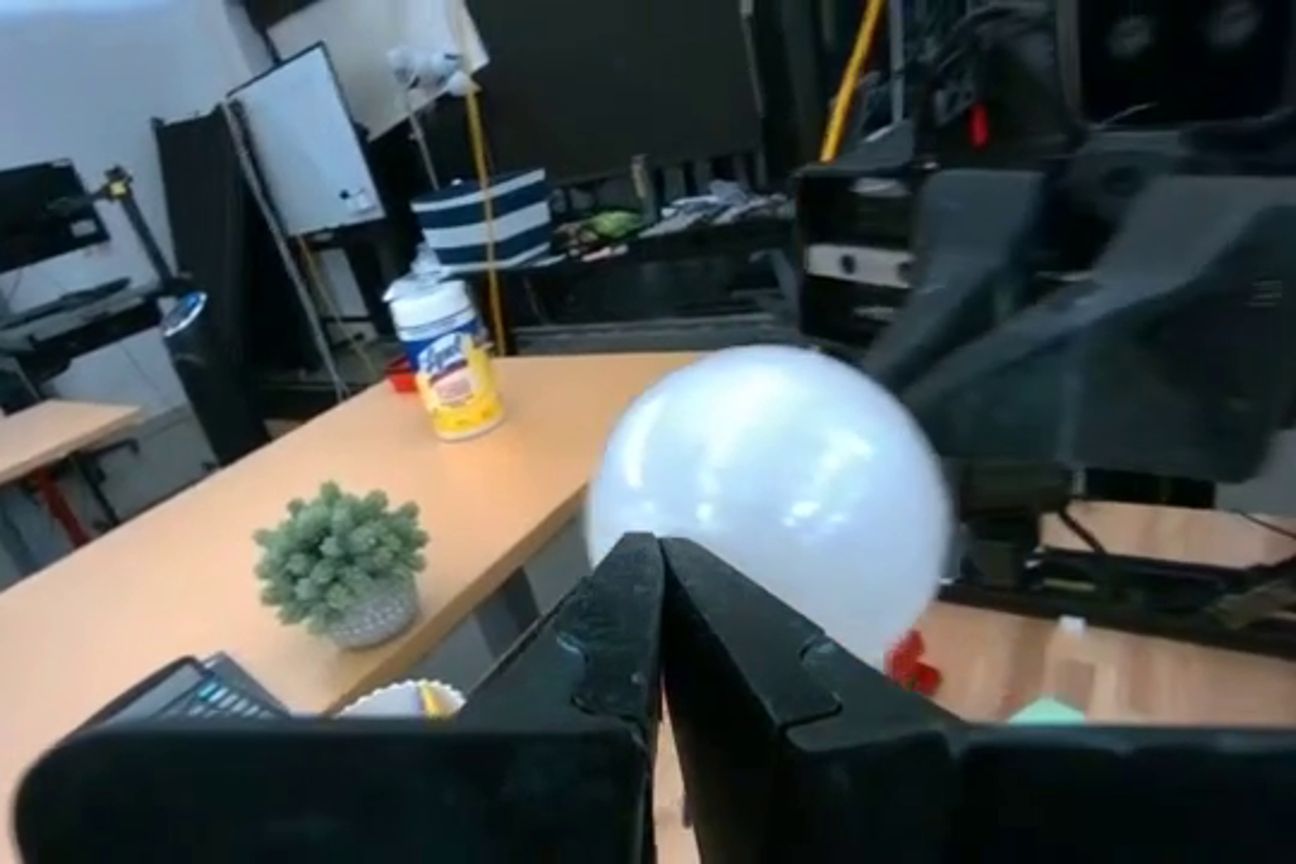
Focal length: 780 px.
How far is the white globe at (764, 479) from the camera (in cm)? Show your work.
Physical size ≈ 5.2 cm
Opposite edges: (618, 426), (947, 546)
Size in pixels = √((947 − 618)² + (546 − 426)²) = 350 px
Distance = focal length × physical size ÷ size in pixels = 780 × 5.2 ÷ 350 = 11.6 cm
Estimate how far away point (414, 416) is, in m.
1.297
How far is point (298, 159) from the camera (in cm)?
365.1
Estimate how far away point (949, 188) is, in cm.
17.4
